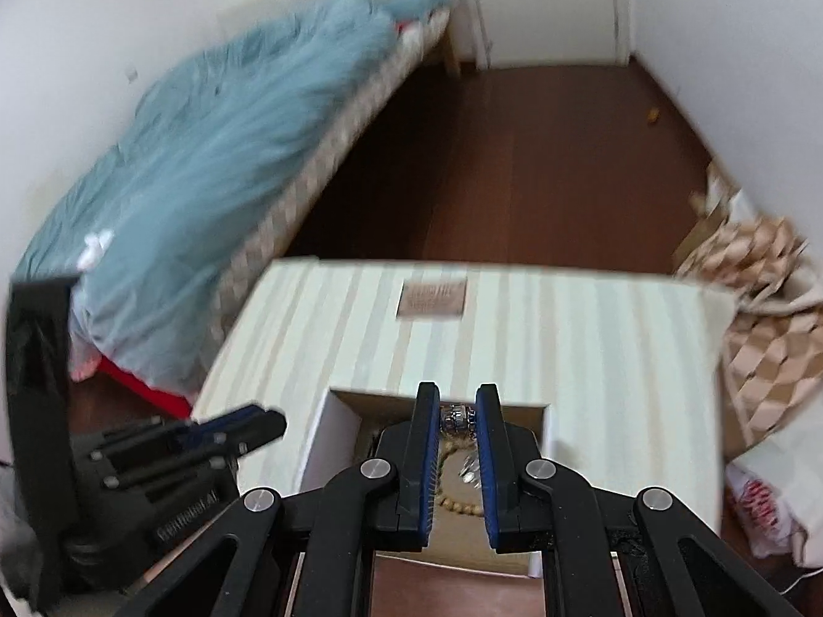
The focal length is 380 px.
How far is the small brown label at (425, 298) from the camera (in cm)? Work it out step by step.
Real span ≈ 7.3 cm
Endpoints: (400, 299), (465, 297)
Span in pixels = √((465 − 400)² + (299 − 297)²) = 65 px
Distance = focal length × real span / span in pixels = 380 × 7.3 / 65 = 42.7 cm
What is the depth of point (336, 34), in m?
1.011
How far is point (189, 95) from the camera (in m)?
1.252
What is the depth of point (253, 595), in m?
0.039
